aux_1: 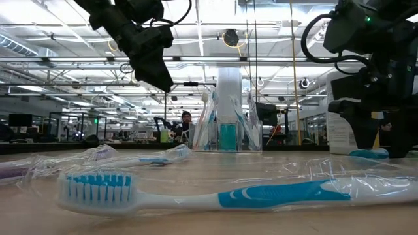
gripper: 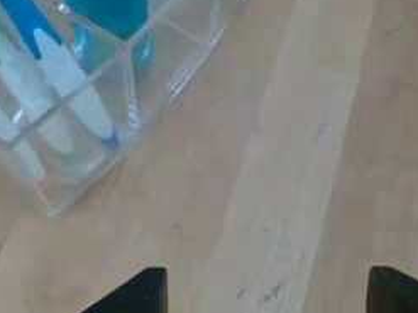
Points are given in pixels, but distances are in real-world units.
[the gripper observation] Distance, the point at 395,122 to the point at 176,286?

145 mm.

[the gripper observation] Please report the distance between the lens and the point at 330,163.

280 mm.

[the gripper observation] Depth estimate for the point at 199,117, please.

287 mm.

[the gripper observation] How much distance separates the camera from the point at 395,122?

293 mm.

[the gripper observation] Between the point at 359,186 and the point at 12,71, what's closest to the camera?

The point at 12,71.

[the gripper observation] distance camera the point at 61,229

258 mm.

